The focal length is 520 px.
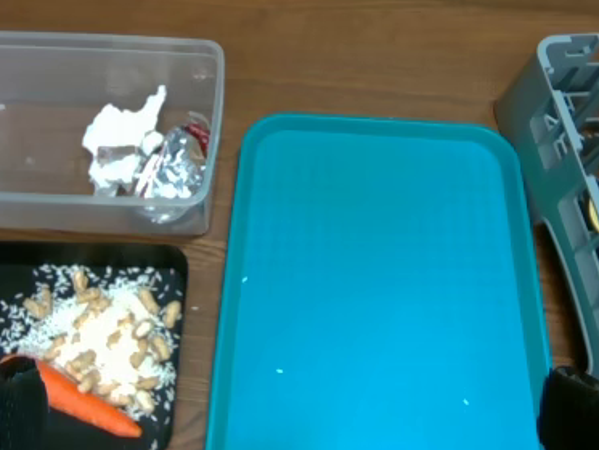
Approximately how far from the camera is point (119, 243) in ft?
1.624

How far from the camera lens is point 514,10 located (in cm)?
68.6

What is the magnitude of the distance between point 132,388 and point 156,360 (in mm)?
30

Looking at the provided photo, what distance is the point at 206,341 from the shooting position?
0.491 m

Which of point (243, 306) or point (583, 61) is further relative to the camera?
point (583, 61)

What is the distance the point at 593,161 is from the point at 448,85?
0.184m

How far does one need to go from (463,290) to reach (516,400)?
0.109 metres

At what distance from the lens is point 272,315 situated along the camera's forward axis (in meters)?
0.501

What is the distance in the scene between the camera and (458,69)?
0.640 m

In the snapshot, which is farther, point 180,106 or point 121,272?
point 180,106

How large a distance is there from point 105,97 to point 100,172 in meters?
0.105

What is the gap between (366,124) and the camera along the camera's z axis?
0.585 m

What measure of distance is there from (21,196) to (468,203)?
43.6 cm

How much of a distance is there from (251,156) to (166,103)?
0.116m

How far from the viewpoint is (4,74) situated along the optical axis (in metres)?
0.555

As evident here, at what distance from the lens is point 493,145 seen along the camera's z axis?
58.1cm

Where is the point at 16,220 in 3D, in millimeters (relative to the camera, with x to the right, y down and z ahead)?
(-272, -4, 497)

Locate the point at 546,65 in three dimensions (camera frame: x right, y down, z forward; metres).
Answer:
(0.248, -0.161, 0.517)

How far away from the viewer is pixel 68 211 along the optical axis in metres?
0.467

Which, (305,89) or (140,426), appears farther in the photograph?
(305,89)

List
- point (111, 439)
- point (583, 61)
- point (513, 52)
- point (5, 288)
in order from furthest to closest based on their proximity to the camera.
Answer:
point (513, 52)
point (583, 61)
point (5, 288)
point (111, 439)

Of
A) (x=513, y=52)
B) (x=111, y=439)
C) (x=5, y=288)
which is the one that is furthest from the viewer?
(x=513, y=52)

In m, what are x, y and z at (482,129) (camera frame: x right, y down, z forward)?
(0.205, -0.107, 0.581)
